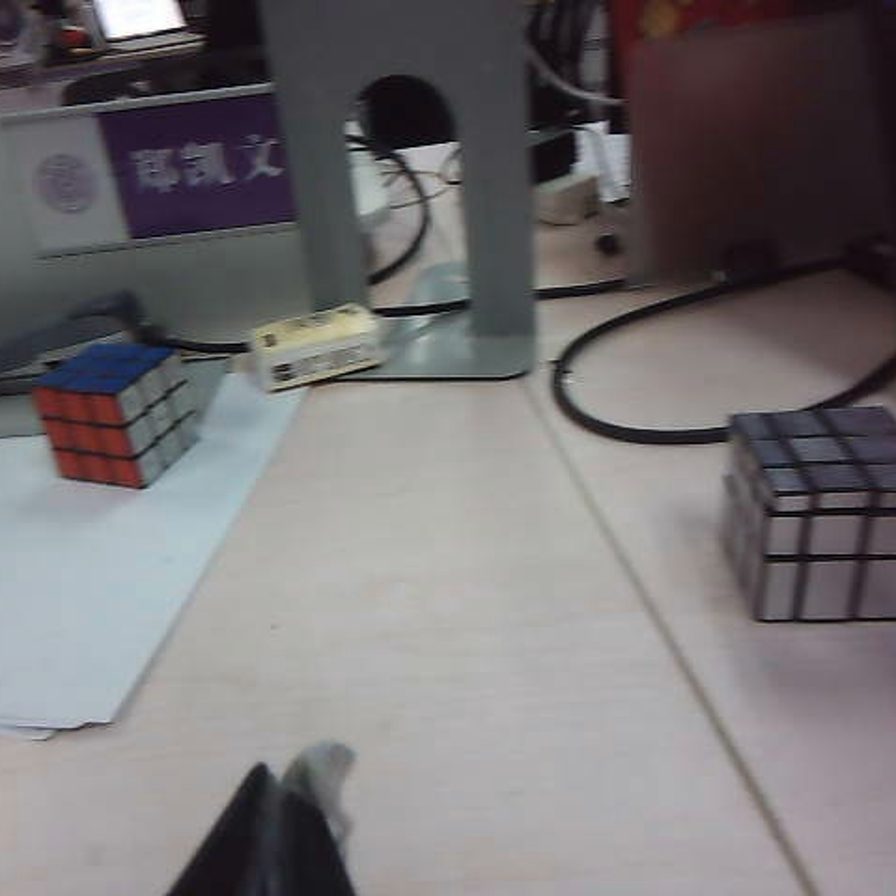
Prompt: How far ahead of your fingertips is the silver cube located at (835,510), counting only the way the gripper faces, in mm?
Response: around 166 millimetres

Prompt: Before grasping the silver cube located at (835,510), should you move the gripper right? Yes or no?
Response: yes

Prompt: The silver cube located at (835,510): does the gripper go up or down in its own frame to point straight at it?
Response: down

